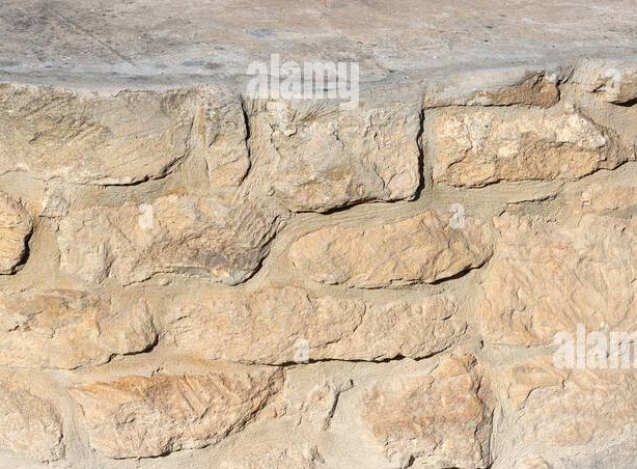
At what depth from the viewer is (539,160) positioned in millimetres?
2990

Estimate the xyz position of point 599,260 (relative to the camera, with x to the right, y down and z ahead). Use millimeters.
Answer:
(597, 56, 3103)

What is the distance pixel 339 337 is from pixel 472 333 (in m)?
0.29

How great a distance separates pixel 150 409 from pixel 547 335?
0.86 meters

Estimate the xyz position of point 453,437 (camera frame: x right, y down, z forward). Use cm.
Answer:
(29, 44, 317)

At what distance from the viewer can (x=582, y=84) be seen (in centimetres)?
300

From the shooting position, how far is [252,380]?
308cm

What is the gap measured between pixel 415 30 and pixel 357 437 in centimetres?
90

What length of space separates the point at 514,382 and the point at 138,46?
3.57 ft

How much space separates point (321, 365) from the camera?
10.2ft

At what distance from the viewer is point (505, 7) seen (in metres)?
3.33

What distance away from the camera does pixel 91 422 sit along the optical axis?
122 inches

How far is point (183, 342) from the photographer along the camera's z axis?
3041mm

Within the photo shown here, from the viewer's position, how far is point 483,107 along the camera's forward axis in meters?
2.93

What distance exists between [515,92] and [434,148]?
0.20 meters

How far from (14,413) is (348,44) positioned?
106cm

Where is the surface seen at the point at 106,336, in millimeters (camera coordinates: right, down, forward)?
(-440, 211, 3020)

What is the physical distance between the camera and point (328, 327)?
3042mm
